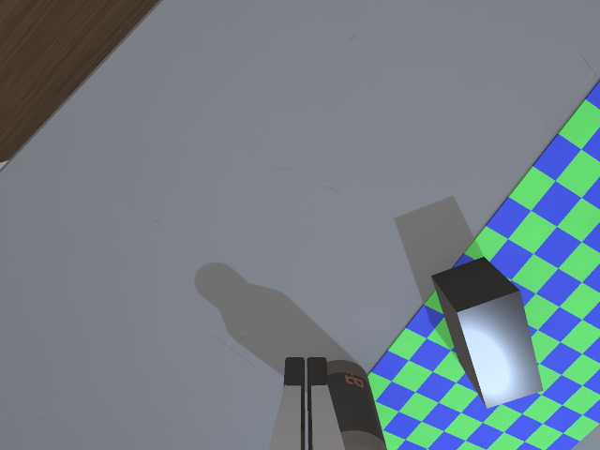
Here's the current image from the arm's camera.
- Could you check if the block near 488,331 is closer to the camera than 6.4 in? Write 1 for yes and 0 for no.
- 0
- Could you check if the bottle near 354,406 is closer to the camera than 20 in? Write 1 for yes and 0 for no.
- 1
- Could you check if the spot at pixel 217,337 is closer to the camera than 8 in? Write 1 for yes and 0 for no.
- 0
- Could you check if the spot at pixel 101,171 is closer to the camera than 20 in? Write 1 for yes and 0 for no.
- 1
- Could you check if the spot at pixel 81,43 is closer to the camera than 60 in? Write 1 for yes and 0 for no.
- 1
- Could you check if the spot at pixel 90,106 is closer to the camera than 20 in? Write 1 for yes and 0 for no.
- 1
